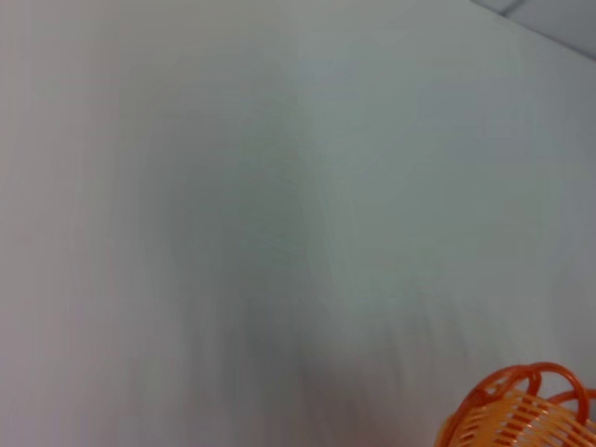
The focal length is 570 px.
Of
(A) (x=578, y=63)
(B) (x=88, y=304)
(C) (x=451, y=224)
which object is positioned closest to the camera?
(B) (x=88, y=304)

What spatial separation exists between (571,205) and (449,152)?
153 millimetres

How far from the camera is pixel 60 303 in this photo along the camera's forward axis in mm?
200

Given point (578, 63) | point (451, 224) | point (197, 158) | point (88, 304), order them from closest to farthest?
point (88, 304)
point (197, 158)
point (451, 224)
point (578, 63)

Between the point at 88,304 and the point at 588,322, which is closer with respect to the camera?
the point at 88,304

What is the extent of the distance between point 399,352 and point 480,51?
0.971 ft

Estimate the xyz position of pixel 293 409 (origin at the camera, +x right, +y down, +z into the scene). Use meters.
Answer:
(0.001, 0.078, 0.242)

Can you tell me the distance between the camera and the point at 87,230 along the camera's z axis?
21.6 centimetres

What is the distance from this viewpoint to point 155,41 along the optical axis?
0.270 meters

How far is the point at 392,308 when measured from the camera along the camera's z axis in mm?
302

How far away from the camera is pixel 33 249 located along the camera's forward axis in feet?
0.662

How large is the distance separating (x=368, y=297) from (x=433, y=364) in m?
0.053

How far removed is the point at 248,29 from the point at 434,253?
0.169 m

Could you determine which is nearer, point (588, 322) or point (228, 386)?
point (228, 386)

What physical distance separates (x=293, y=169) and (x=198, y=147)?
5.5 centimetres

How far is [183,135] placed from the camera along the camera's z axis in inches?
10.24

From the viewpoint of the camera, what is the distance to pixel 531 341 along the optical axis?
0.370m

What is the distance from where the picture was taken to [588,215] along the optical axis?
1.609ft

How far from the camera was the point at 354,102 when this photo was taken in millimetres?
347

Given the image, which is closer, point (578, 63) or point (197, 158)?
point (197, 158)

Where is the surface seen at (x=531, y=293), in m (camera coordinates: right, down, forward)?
(0.164, 0.047, 0.391)

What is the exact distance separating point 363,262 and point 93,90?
15.6 centimetres

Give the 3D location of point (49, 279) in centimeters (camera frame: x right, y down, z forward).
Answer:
(-8.5, 1.9, 20.1)
